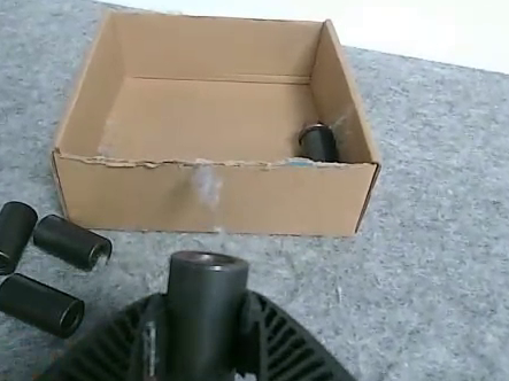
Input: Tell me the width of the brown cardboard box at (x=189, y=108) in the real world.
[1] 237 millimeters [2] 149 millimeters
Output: [2]
